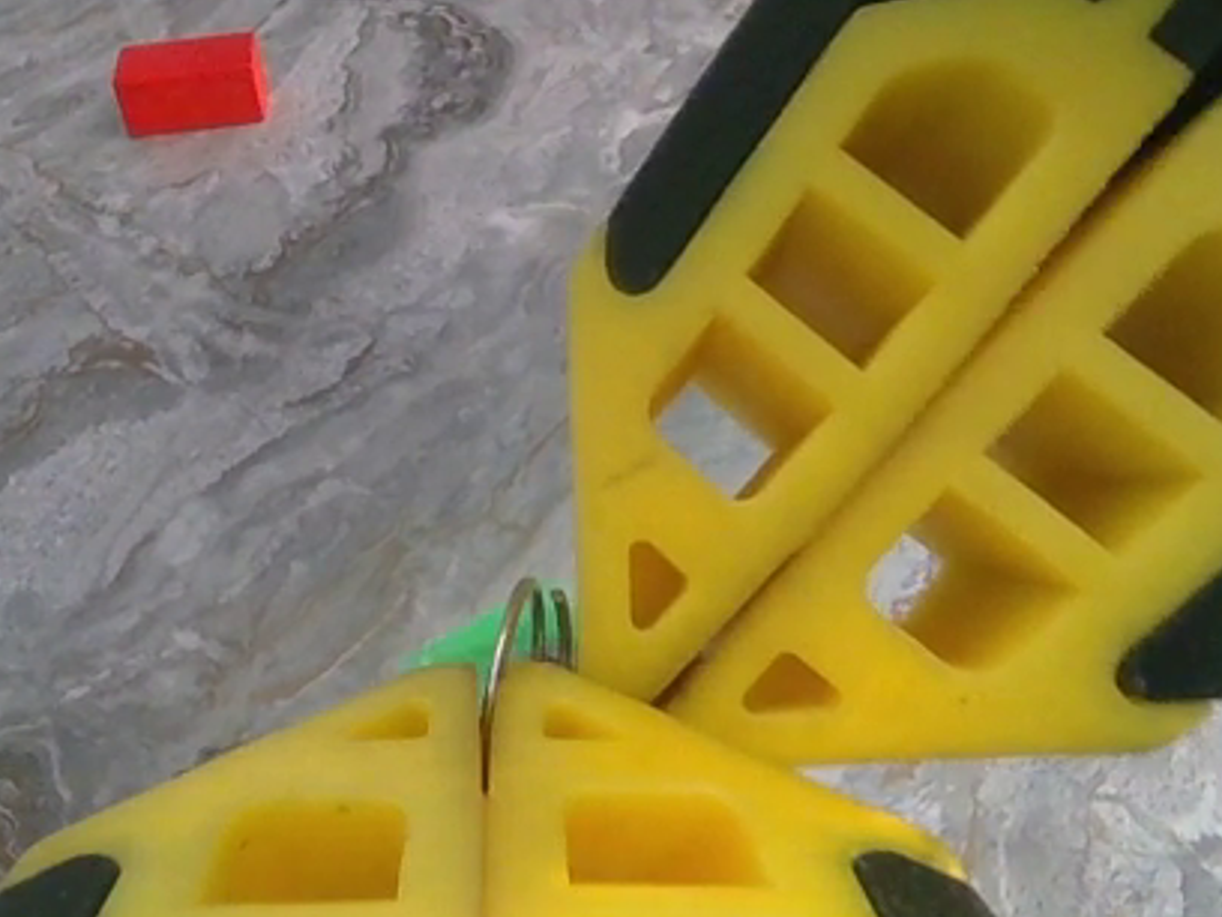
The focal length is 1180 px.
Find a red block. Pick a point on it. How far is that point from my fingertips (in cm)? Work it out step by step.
Where the fingertips would meet: pixel (477, 735), depth ~ 9.3 cm
Red block: pixel (196, 82), depth ~ 49.7 cm
Forward = object depth - fingertip depth = 49.7 - 9.3 = 40.4 cm
Right of the fingertips ~ -11.3 cm
Down from the fingertips ~ -12.4 cm
Straight-line distance = sqrt(forward**2 + right**2 + down**2) = sqrt(40.4**2 + (-11.3)**2 + (-12.4)**2) = 43.7 cm
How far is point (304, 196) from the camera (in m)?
0.469
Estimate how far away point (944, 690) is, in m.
0.080
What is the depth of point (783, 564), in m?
0.084
